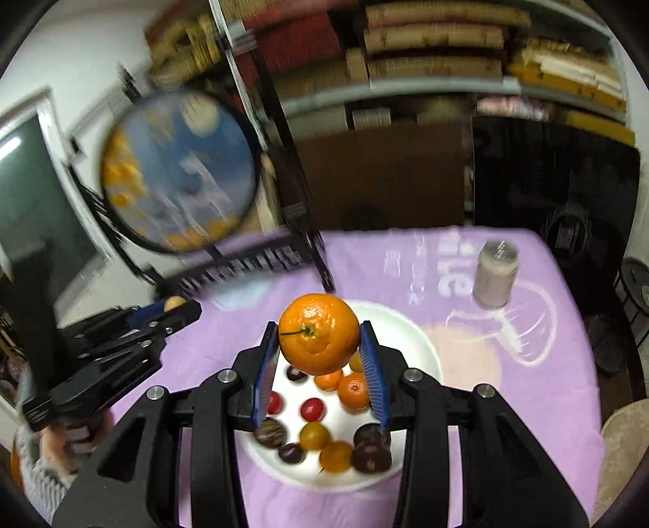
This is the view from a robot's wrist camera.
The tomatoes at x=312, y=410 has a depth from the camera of 0.253 m.
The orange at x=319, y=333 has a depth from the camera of 0.107 m.
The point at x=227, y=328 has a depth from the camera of 0.435 m.
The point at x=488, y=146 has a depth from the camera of 0.662 m.
